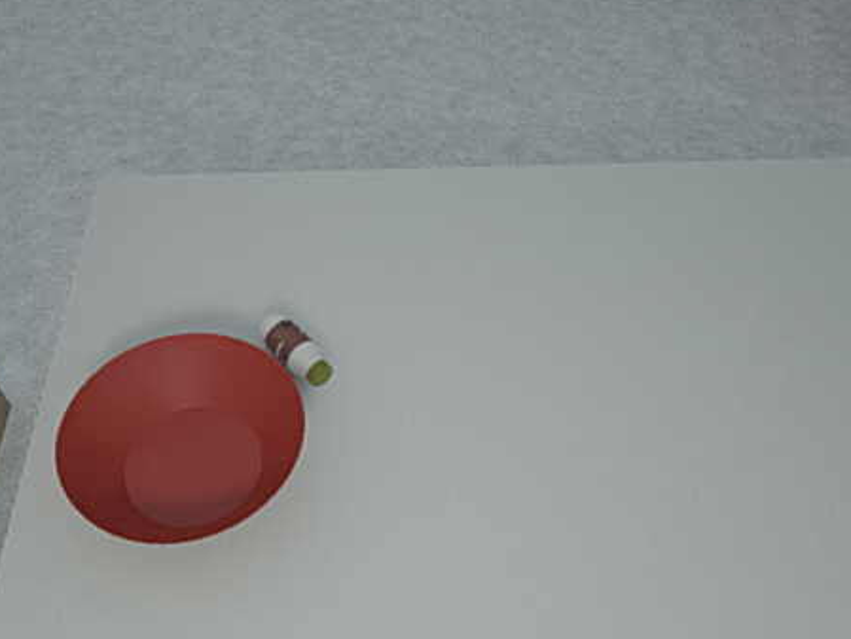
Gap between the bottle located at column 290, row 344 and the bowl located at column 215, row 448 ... 5 cm
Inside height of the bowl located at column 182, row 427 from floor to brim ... 7 cm
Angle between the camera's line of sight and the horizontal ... 49 deg
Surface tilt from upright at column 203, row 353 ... 32 deg
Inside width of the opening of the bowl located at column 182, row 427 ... 24 cm
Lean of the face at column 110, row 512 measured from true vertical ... 34 deg
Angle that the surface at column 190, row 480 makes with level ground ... 0 deg
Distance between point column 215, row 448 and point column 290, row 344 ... 14 cm
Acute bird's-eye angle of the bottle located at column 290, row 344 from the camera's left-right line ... 46 deg
